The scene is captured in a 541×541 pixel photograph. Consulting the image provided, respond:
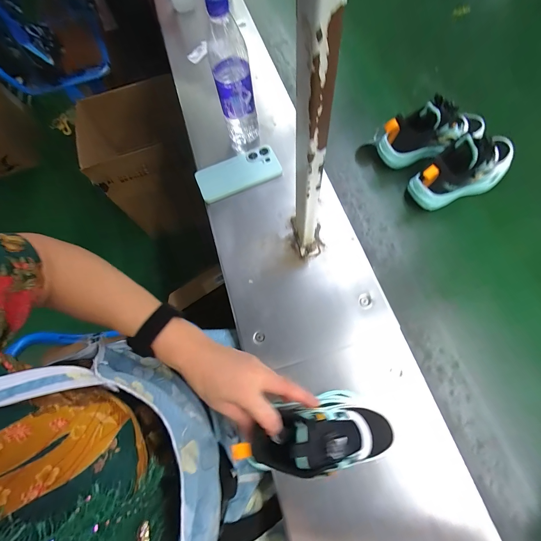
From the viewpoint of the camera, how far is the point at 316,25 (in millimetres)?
172

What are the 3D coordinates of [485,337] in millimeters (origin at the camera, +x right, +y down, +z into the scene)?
(579, 179, 739)

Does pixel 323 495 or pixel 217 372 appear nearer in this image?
pixel 217 372

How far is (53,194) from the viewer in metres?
1.513

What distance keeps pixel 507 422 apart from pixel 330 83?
85.7 cm

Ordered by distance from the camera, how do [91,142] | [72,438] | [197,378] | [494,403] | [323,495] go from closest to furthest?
[72,438] → [197,378] → [323,495] → [494,403] → [91,142]

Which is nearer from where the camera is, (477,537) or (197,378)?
(197,378)

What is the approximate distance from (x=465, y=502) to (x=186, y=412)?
1.602 ft

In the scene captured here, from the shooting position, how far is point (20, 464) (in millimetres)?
140

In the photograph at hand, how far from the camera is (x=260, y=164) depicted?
1.766 ft

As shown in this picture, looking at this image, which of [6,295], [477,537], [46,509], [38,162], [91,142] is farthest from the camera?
[38,162]

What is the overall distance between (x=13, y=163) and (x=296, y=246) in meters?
1.679

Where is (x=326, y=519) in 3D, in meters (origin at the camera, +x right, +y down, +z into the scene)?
(0.114, 0.504, 0.557)

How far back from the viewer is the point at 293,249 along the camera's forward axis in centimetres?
47.8

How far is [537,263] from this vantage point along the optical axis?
2.213 ft

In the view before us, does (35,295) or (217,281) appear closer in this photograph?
(35,295)

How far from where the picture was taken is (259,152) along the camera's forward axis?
0.540 metres

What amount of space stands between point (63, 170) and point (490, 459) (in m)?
2.011

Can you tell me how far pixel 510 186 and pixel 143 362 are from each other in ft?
2.848

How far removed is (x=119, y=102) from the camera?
3.478 feet

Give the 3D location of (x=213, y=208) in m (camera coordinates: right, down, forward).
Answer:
(-0.108, -0.117, 0.519)

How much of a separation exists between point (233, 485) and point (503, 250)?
814 millimetres

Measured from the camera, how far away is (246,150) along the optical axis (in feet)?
1.830
